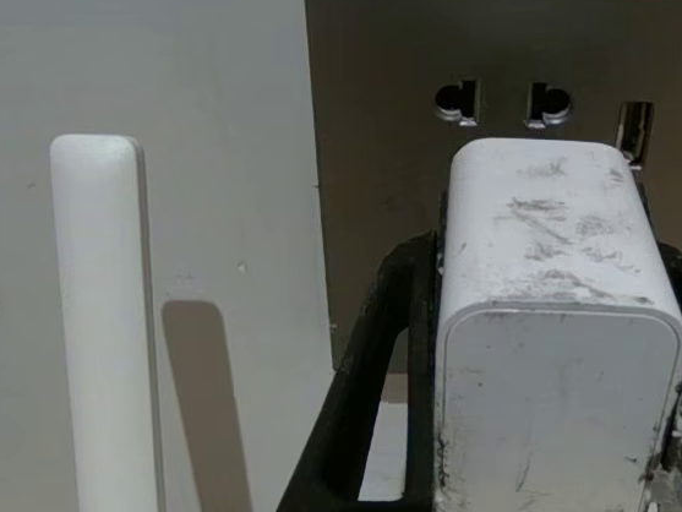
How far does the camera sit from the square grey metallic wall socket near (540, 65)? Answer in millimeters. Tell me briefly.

Close to 137 millimeters.

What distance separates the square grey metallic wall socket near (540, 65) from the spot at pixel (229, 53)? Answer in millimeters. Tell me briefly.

About 58 millimeters apart.

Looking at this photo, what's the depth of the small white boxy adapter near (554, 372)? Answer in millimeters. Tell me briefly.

Roughly 92 millimeters from the viewpoint.

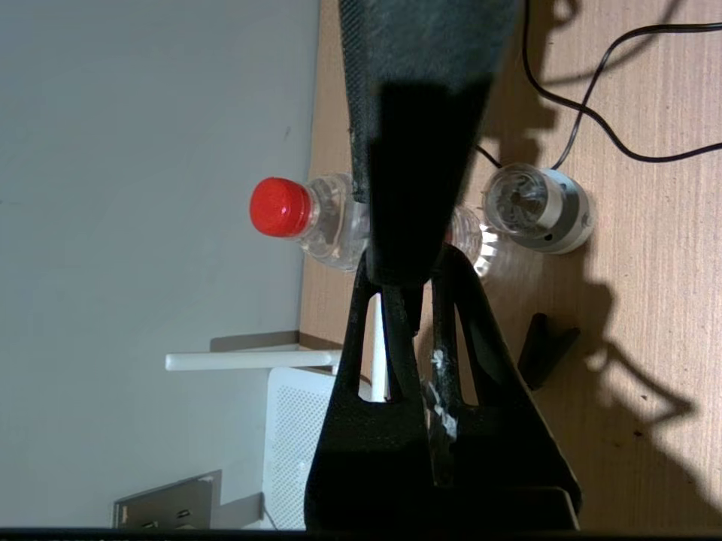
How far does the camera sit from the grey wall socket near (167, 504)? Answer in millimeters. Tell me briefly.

Close to 427 millimeters.

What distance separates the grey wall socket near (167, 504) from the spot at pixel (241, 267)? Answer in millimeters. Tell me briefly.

About 227 millimeters apart.

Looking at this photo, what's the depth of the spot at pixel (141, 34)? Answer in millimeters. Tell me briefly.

Roughly 414 millimeters from the viewpoint.

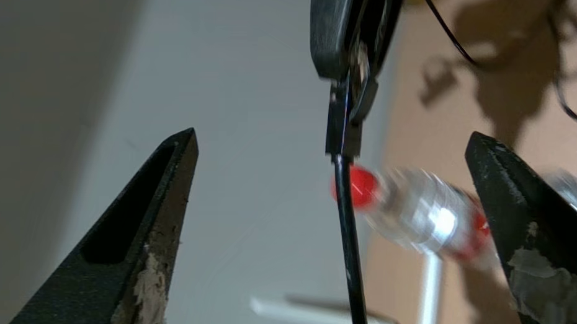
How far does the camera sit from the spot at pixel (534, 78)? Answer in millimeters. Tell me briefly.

Close to 447 millimeters.

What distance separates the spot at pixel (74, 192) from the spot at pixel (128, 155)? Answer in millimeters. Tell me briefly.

About 60 millimeters apart.

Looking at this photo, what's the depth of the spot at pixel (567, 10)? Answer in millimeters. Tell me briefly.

Roughly 435 millimeters from the viewpoint.

